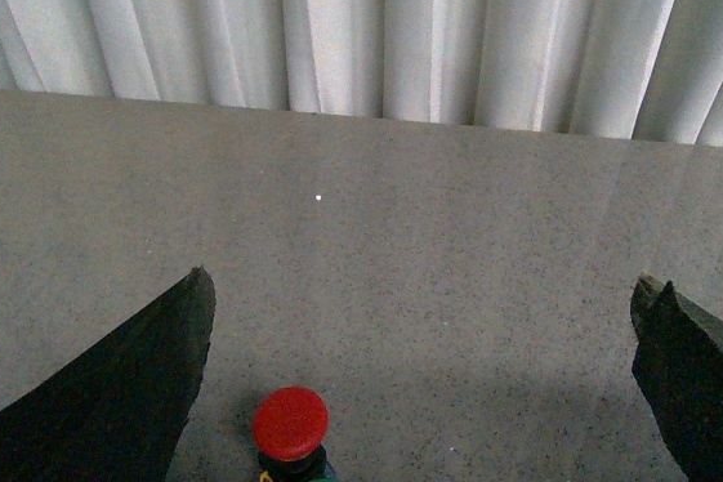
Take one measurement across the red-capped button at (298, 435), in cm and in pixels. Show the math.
Physical span: about 3.4 cm
Endpoints: (254, 440), (327, 432)
Span in the image = sqrt((327 - 254)^2 + (440 - 432)^2) = 73 px
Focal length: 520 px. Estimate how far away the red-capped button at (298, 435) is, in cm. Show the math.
Depth = focal length * physical span / span in the image = 520 * 3.4 / 73 = 24.2 cm
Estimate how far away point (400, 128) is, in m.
0.704
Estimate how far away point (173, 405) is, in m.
0.085
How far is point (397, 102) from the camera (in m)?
0.693
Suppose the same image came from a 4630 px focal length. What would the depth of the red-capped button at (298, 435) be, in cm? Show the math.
Depth = focal length * physical span / span in the image = 4630 * 3.4 / 73 = 215.6 cm
